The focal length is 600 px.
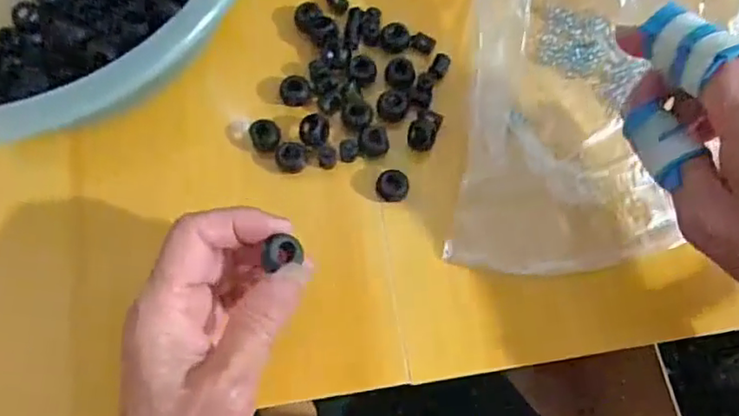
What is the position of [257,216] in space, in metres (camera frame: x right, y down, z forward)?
(-0.047, 0.003, 0.250)

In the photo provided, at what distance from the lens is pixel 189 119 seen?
0.34m

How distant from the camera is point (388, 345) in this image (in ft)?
1.02

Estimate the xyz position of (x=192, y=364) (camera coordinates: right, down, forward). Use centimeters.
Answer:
(-6.8, 6.0, 23.1)

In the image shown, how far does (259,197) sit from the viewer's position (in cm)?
33.0

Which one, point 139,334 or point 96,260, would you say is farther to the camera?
point 96,260

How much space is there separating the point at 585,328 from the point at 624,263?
0.04 metres

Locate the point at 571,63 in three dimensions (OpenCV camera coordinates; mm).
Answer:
(118, -84, 352)

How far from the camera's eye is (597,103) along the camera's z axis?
0.35 m

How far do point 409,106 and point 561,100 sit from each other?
0.09m

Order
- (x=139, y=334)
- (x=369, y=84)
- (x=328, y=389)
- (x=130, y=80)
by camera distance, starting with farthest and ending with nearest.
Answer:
(x=369, y=84) → (x=328, y=389) → (x=130, y=80) → (x=139, y=334)

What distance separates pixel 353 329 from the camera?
0.31 m

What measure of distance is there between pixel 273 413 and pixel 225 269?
14.8cm

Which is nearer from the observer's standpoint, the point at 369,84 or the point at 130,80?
the point at 130,80

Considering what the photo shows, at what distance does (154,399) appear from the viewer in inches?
8.69

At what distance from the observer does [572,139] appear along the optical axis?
33.9cm

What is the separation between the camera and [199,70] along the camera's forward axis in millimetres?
347

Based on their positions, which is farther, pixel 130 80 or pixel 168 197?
pixel 168 197

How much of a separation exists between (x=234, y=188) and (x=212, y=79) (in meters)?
0.07

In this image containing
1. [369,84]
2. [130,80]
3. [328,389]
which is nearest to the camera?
[130,80]

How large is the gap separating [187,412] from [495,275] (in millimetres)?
167

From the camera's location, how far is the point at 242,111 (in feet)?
1.13

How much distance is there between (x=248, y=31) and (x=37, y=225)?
0.16m
